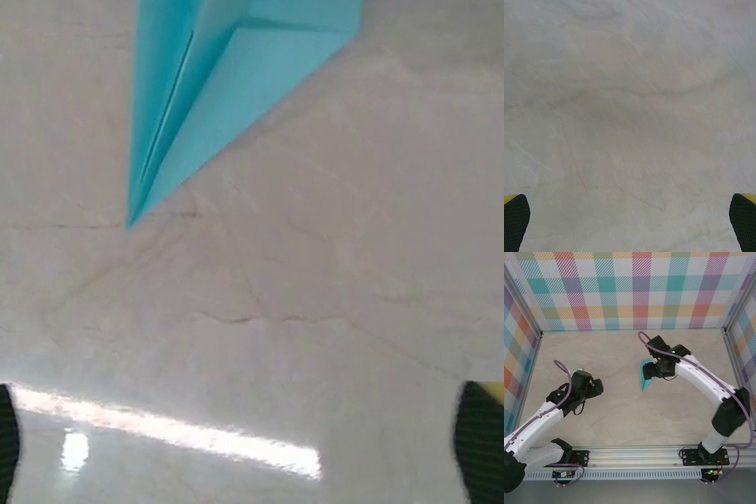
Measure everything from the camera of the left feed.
Q1. Operator question: how far should I jog the arm left/right and up/down to center on the paper plane at pixel x=242, y=5?
1) right: 4 millimeters; up: 36 millimeters
2) right: 4 millimeters; down: 36 millimeters
A1. 1

Q2. How far must the end effector move forward until its tips are level with the paper plane at pixel x=242, y=5?
1) 104 millimeters
2) 199 millimeters
A2. 2

